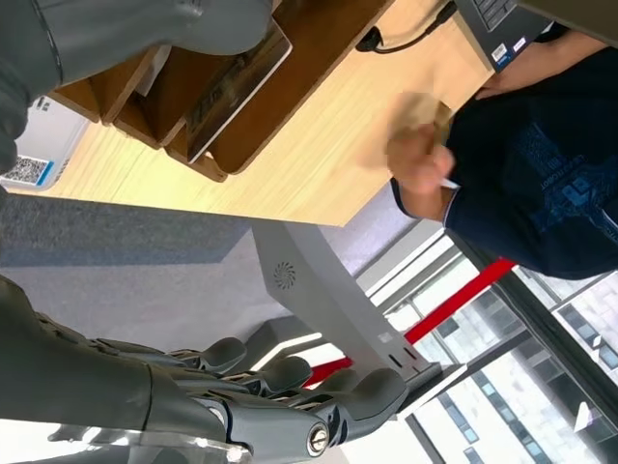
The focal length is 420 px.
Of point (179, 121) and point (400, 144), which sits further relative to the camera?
point (400, 144)

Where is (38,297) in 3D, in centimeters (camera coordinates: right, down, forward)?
(-104.4, 25.1, 153.1)

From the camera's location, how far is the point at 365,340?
1079 mm

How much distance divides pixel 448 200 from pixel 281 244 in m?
0.612

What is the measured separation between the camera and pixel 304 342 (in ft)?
9.671

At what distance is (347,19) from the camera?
159mm

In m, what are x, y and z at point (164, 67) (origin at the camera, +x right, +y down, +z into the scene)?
(-0.060, -0.068, 0.170)

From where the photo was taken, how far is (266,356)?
2815 millimetres

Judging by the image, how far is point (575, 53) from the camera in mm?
613

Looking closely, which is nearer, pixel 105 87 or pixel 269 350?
pixel 105 87

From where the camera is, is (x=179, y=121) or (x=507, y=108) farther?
(x=507, y=108)

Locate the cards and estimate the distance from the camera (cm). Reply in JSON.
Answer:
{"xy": [238, 79], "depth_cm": 14.3}

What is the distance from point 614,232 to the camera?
61.0 centimetres

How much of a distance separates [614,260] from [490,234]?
17.1 cm

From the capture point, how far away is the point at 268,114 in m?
0.172

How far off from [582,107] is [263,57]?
63.9 cm

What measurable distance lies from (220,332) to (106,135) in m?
2.479

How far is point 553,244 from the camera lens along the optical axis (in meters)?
0.662
